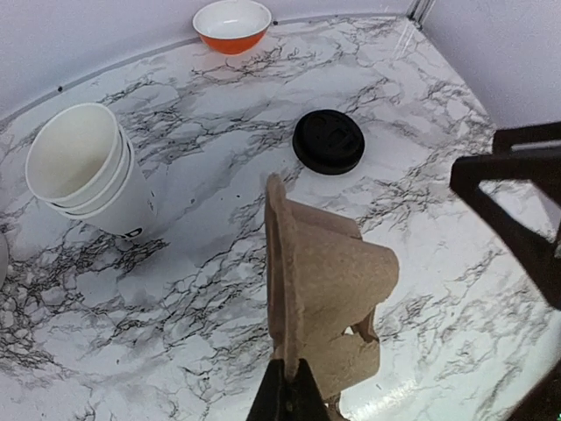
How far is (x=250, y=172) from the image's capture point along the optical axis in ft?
1.127

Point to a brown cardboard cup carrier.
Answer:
(320,289)

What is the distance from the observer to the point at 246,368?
0.884ft

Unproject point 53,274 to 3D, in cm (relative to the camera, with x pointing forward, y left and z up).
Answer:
(27.7, 28.1, -7.1)

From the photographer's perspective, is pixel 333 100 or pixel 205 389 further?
pixel 333 100

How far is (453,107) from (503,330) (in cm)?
35.5

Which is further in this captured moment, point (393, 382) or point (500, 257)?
point (500, 257)

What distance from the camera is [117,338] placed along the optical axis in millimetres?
265

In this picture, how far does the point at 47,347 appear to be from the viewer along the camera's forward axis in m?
0.247

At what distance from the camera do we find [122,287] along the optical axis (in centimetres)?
28.4

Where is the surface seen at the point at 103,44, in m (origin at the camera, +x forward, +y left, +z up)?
(0.366, 0.298, 0.281)

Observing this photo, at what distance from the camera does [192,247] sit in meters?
0.307

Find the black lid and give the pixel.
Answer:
(329,140)

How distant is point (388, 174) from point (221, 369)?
30.0 cm

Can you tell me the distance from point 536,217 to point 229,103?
1.684ft

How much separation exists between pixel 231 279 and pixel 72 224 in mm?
214

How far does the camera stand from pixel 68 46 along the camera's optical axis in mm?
331

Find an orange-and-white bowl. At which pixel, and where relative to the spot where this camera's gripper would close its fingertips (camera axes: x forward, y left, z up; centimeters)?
(232,24), offset (30.9, 8.6, 36.1)

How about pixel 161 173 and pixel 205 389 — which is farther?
pixel 161 173

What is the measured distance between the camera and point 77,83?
381 millimetres
